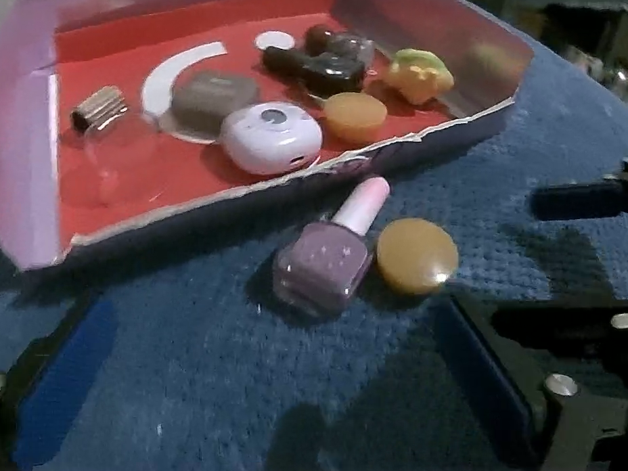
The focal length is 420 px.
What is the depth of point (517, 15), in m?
1.059
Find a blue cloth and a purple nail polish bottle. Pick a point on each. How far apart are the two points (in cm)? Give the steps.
Blue cloth: at (252, 467), depth ~ 12.1 cm
Purple nail polish bottle: at (319, 271), depth ~ 16.1 cm
Offset in the image plane ~ 6.9 cm
Depth offset = 16.1 - 12.1 = 4.0 cm
Distance = sqrt(offset in the image plane**2 + depth offset**2) = sqrt(6.9**2 + 4.0**2) = 8.0 cm
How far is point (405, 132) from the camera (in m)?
0.257
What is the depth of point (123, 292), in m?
0.170
